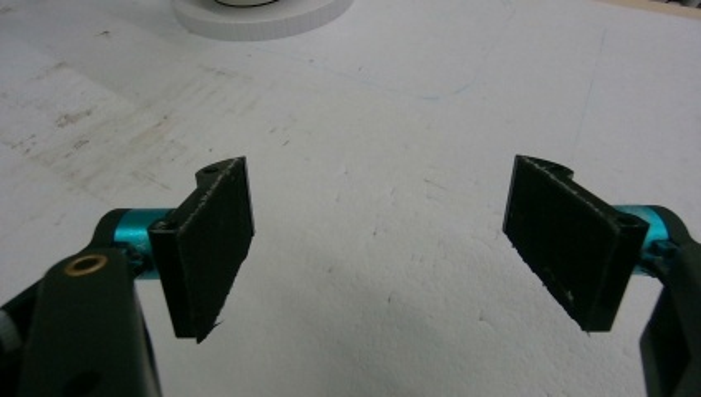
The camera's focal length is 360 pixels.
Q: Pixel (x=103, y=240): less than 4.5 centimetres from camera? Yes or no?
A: no
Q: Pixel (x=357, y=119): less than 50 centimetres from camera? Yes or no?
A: yes
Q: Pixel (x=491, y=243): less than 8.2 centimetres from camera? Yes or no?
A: no
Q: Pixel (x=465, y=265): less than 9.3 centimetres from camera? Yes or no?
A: no
